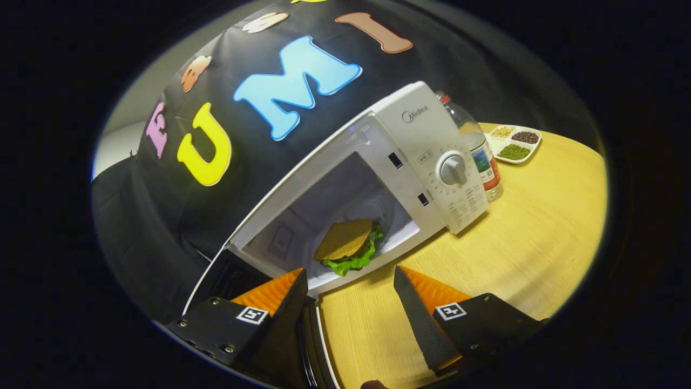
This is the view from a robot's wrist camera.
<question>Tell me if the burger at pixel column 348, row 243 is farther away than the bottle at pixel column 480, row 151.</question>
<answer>Yes.</answer>
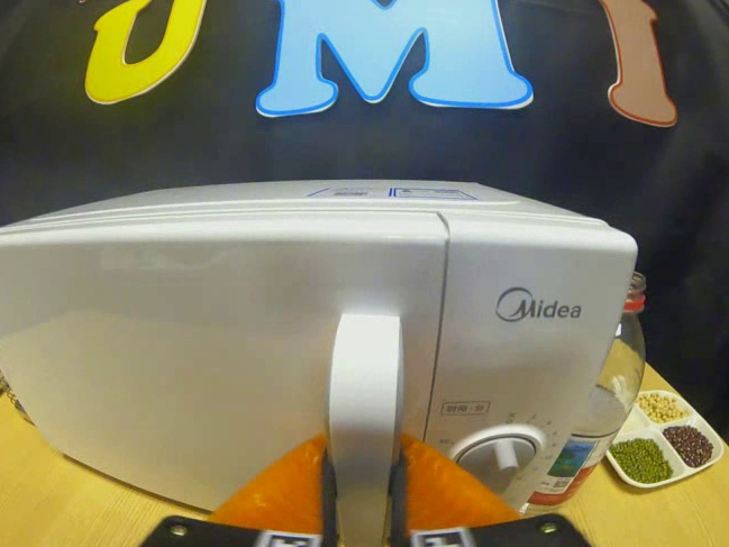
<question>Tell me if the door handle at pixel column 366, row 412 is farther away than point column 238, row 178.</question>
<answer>No.</answer>
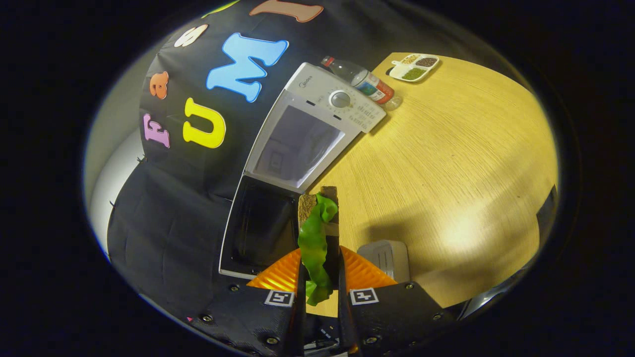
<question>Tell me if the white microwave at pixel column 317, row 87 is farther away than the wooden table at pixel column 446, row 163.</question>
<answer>Yes.</answer>
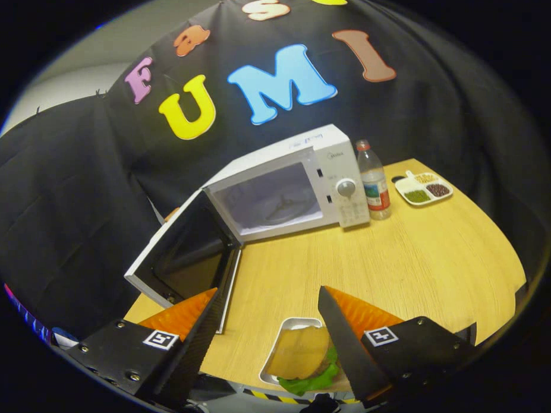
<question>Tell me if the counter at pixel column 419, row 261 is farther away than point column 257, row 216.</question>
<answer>No.</answer>
